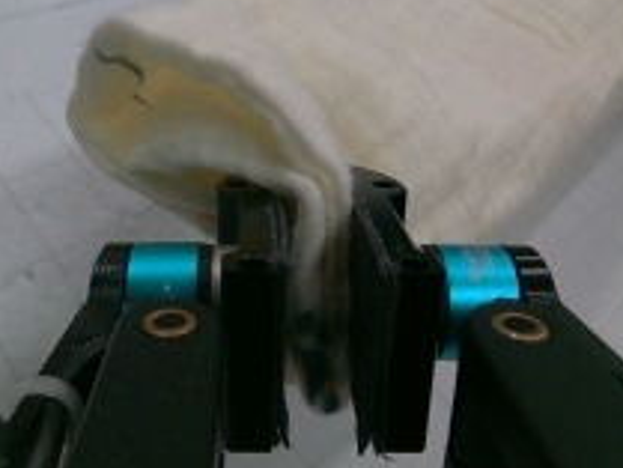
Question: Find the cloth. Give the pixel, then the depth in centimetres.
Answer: column 442, row 87, 18 centimeters

